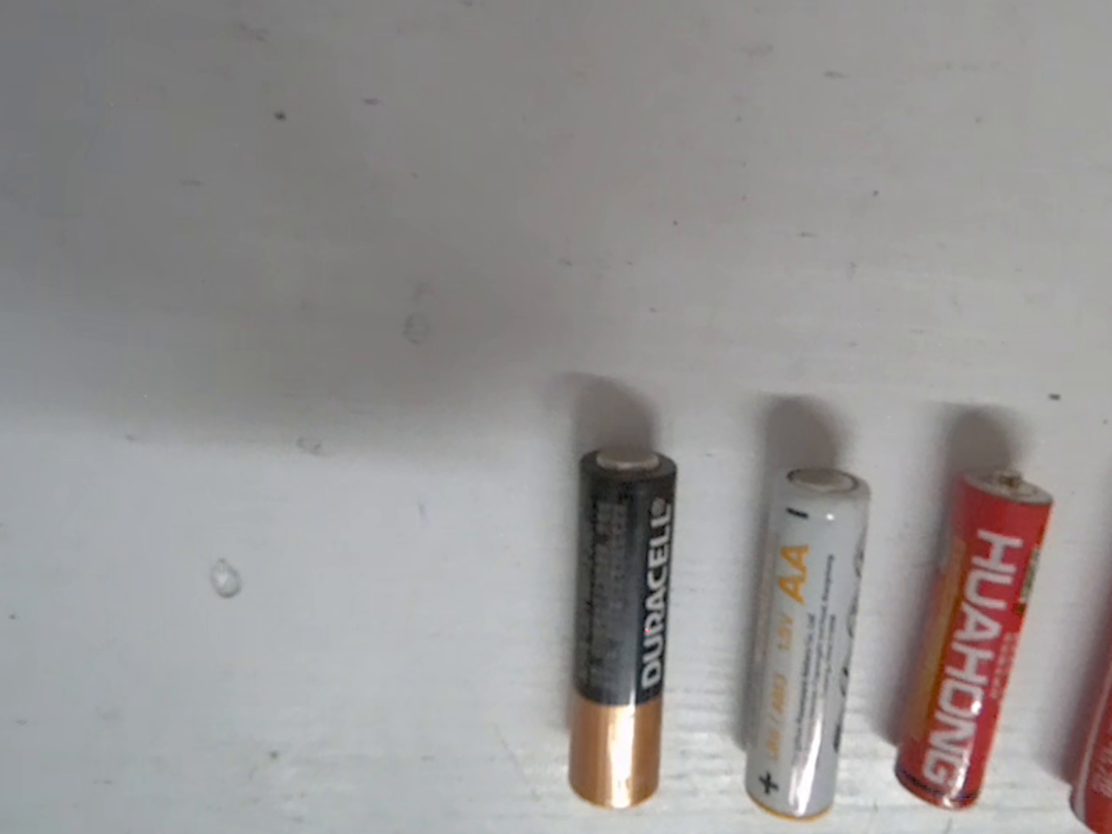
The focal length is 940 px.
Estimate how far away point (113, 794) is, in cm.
14.1
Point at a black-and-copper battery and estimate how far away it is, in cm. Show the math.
Position in the image: (621, 478)
Edge pixels: (616, 807), (629, 448)
Size in pixels = √((629 - 616)² + (807 - 448)²) = 359 px
True size ≈ 5.0 cm
Distance = focal length × true size / size in pixels = 940 × 5.0 / 359 = 13.1 cm
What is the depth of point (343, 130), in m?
0.123
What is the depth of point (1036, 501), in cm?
13.2
